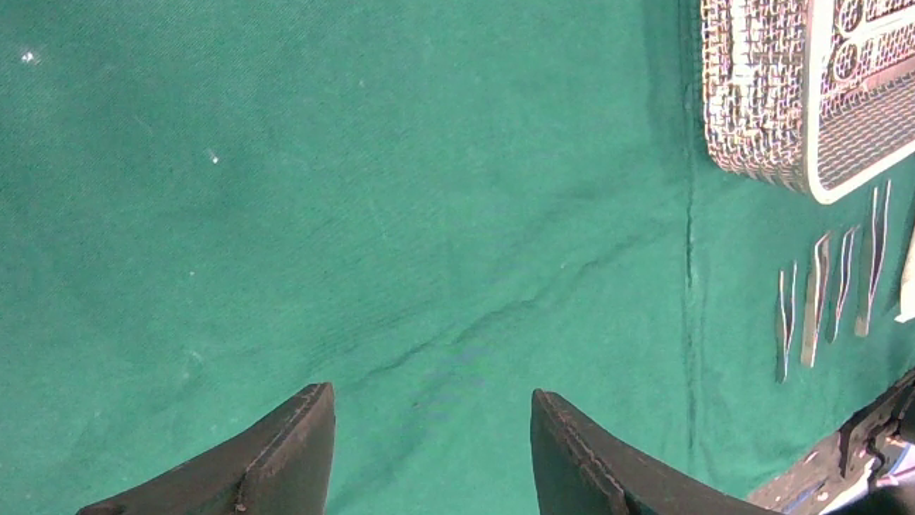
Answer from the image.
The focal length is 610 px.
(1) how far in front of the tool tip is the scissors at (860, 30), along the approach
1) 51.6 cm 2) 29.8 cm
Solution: 2
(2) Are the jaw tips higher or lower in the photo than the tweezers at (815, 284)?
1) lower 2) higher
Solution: 1
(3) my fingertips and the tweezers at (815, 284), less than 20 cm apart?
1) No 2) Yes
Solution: 1
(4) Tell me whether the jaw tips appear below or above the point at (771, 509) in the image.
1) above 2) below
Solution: 1
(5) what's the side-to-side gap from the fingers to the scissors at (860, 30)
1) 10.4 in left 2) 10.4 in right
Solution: 2
